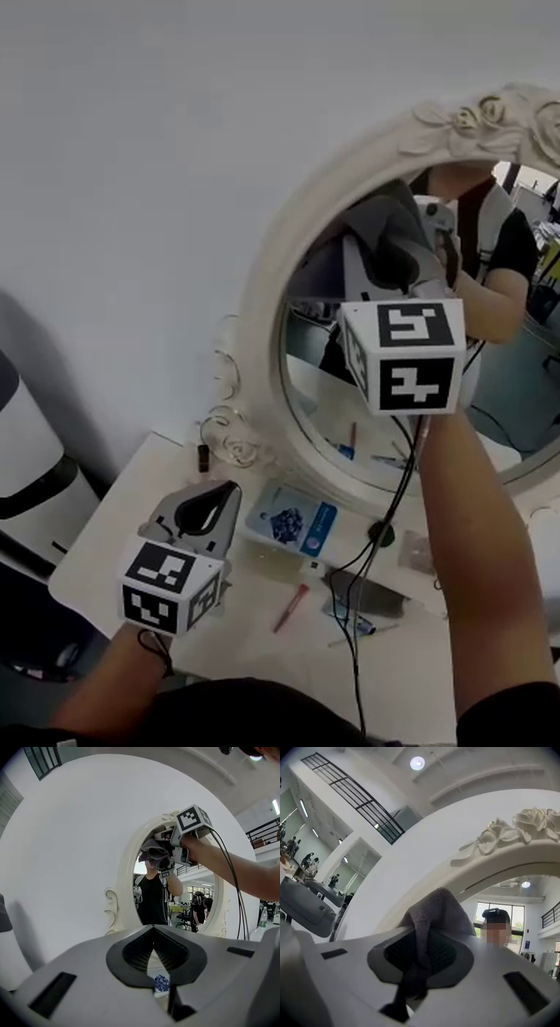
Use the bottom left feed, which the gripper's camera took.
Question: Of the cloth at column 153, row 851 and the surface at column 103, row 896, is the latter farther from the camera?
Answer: No

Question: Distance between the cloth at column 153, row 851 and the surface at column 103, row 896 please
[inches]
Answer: 9.3 inches

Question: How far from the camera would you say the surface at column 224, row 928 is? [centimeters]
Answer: 29.5 centimeters

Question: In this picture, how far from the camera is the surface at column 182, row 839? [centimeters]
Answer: 19.1 centimeters

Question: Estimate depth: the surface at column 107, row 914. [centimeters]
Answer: 25.0 centimeters

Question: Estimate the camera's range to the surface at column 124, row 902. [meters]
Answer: 0.250 meters

